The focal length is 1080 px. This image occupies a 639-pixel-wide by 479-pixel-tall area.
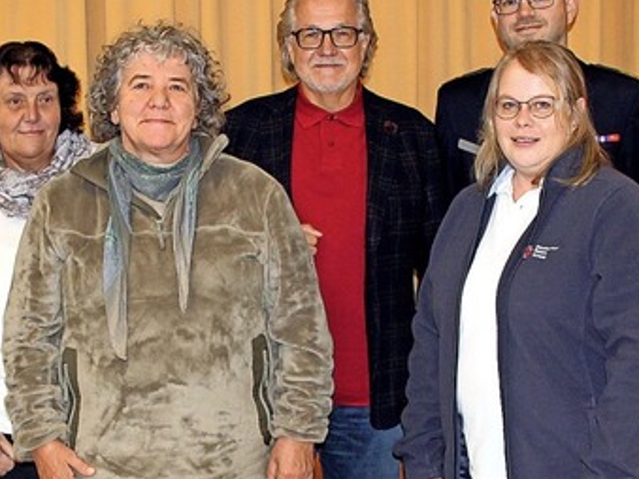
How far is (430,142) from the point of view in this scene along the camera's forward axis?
8.55 ft

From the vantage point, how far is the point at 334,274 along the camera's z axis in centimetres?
248

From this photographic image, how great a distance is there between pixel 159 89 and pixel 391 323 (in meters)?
0.79

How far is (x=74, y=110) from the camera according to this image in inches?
98.6

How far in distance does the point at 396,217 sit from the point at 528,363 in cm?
64

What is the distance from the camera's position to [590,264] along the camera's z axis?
6.38 ft

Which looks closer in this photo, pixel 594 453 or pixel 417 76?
pixel 594 453

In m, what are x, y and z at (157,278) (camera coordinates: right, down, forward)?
(-0.30, 0.07, 1.98)

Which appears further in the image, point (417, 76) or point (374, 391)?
point (417, 76)

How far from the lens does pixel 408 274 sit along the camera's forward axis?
253 cm

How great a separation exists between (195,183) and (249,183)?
0.11m

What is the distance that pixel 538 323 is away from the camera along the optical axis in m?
1.94

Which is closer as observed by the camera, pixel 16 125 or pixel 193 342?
pixel 193 342

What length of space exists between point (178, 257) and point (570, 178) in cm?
73

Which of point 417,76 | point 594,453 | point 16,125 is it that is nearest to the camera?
point 594,453

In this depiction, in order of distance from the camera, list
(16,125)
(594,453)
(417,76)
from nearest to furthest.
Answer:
(594,453)
(16,125)
(417,76)

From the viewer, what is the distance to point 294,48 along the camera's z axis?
2.54m

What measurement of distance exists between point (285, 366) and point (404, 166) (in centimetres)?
66

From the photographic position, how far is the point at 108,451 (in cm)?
197

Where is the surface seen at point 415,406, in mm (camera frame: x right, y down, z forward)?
(197, 342, 2239)

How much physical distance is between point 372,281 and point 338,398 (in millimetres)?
287

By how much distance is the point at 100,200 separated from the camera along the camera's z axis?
2033 millimetres

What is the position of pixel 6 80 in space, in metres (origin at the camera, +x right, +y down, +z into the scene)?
(-0.69, -0.35, 2.37)
